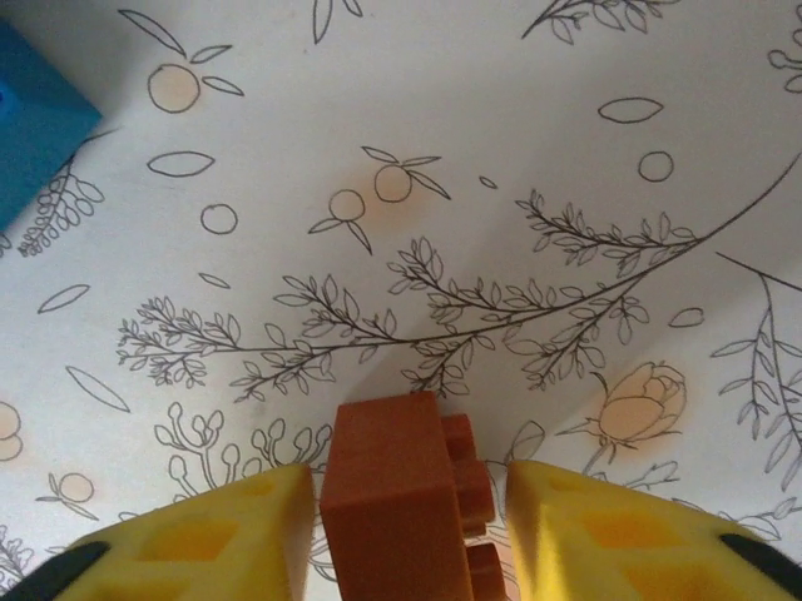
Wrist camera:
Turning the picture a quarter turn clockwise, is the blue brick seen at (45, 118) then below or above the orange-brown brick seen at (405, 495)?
above
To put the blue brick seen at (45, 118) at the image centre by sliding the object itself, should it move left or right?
right
